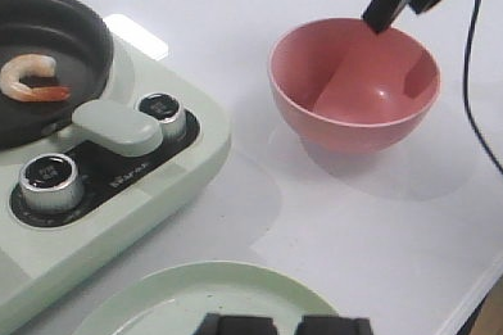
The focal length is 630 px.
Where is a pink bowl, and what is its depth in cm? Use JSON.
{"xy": [352, 86], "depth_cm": 54.5}
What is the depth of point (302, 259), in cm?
44.4
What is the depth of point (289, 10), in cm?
64.0
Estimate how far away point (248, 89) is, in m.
0.558
